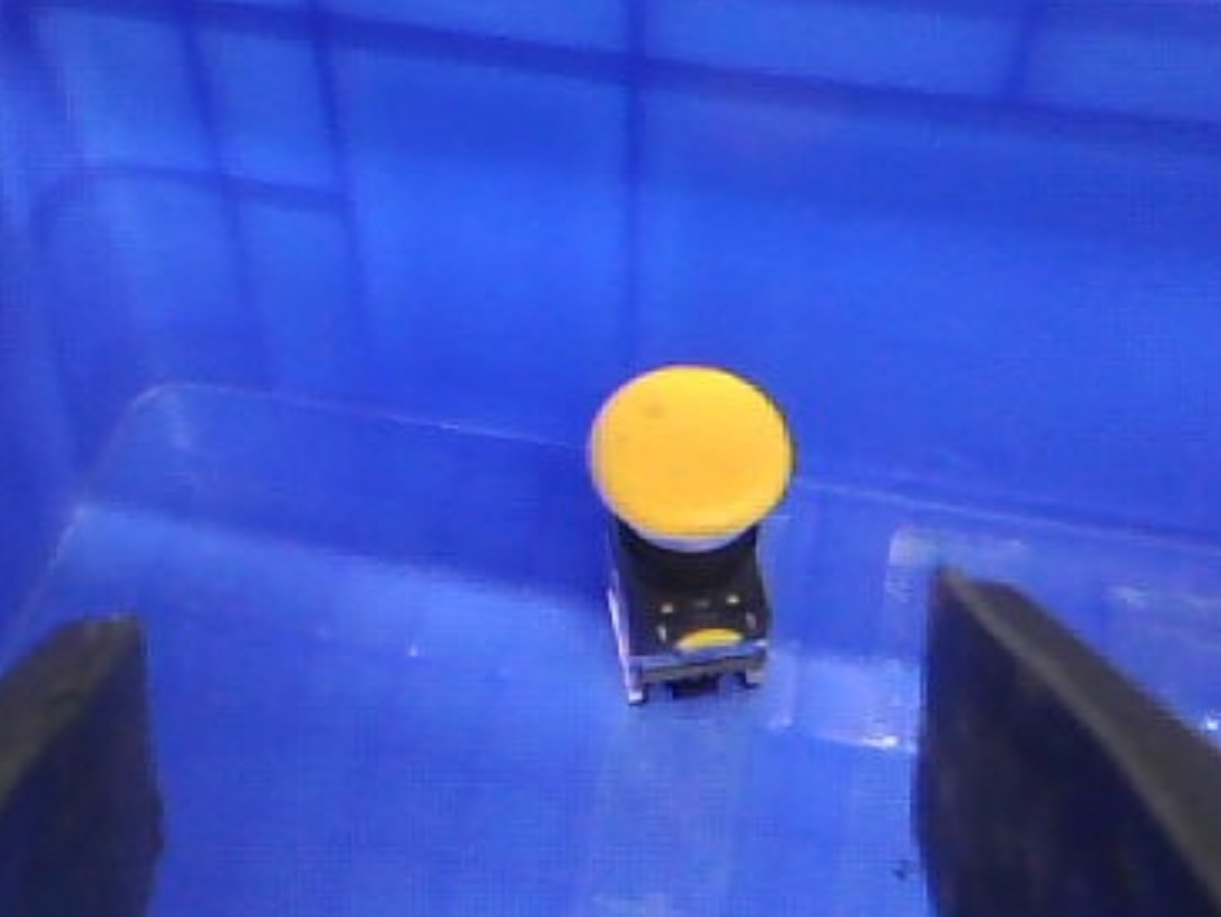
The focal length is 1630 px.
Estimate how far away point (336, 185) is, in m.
0.343
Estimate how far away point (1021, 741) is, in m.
0.096
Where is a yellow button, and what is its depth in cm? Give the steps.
Position in the image: (687, 450)
Opposite edges: (590, 451), (791, 451)
Apparent span = 791 - 590 = 201 px
Physical span ≈ 3.7 cm
Distance = focal length · physical span / apparent span = 1630 · 3.7 / 201 = 30.0 cm
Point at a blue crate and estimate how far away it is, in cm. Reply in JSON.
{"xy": [172, 225], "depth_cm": 36.4}
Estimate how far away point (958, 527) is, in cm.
37.0
